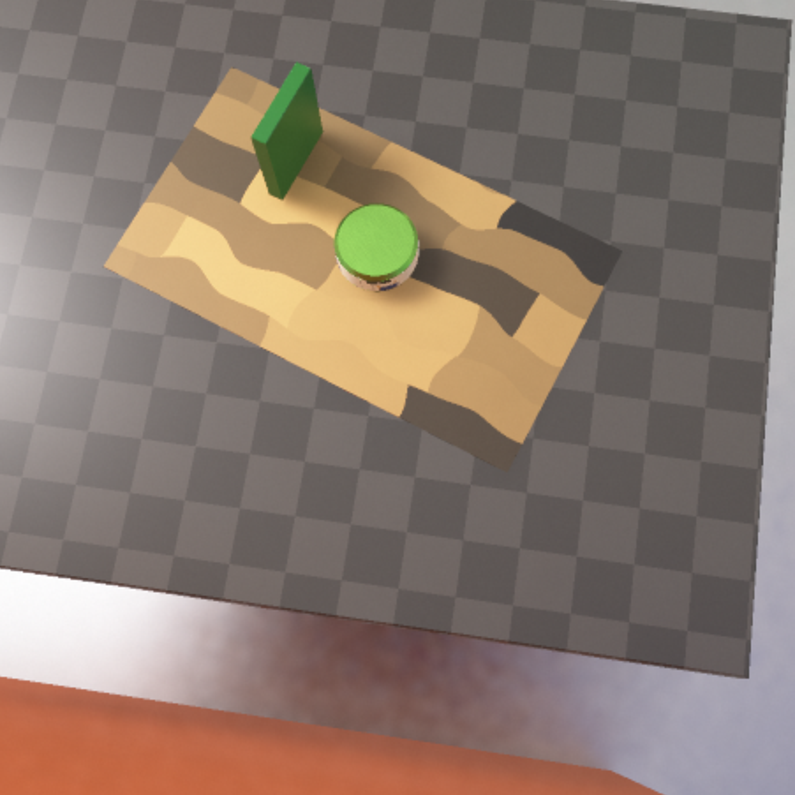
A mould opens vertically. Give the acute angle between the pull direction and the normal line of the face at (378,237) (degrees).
0
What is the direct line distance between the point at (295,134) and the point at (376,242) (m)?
0.135
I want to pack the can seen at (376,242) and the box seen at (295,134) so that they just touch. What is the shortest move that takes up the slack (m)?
0.075
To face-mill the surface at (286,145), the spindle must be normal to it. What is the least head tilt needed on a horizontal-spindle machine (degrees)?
0
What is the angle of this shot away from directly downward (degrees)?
16
